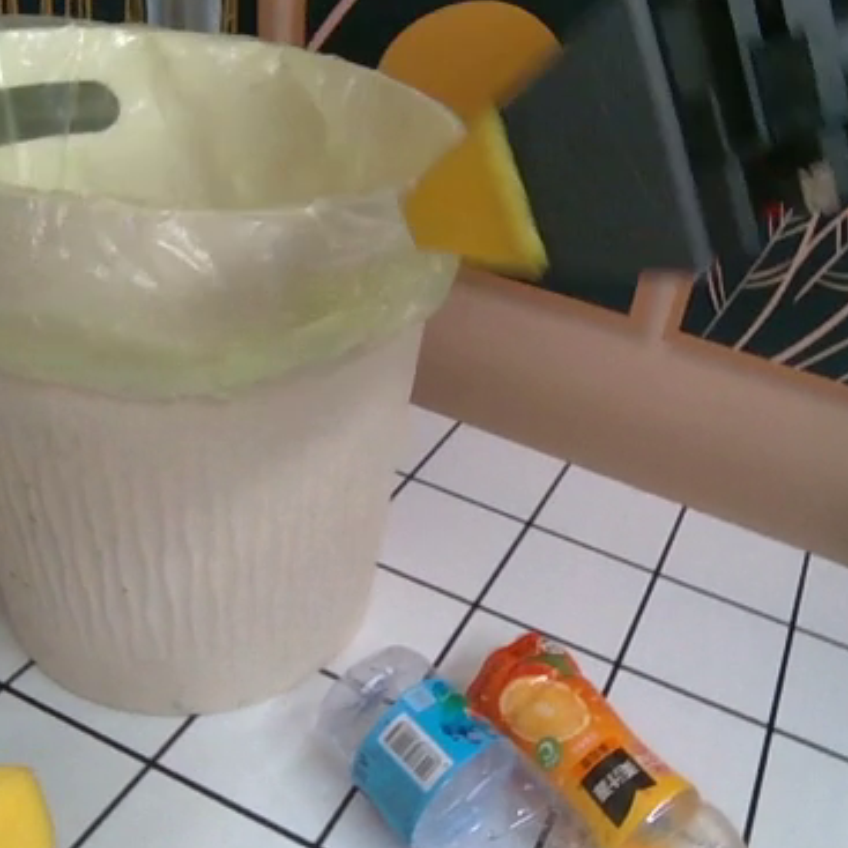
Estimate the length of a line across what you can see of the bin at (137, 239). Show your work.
True size ≈ 37.3 cm
Edge pixels: (123, 707), (146, 28)
Size in pixels = √((146 - 123)² + (707 - 28)²) = 679 px
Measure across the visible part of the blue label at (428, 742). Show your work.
True size ≈ 6.5 cm
Edge pixels: (373, 802), (466, 702)
Size in pixels = √((466 - 373)² + (802 - 702)²) = 137 px
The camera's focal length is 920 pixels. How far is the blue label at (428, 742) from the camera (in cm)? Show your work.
Depth = focal length × true size / size in pixels = 920 × 6.5 / 137 = 43.6 cm
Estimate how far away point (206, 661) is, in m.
0.476
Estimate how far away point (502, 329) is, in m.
0.794
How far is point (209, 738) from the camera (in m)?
0.495
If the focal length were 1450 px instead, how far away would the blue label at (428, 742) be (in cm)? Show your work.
Depth = focal length × true size / size in pixels = 1450 × 6.5 / 137 = 68.8 cm
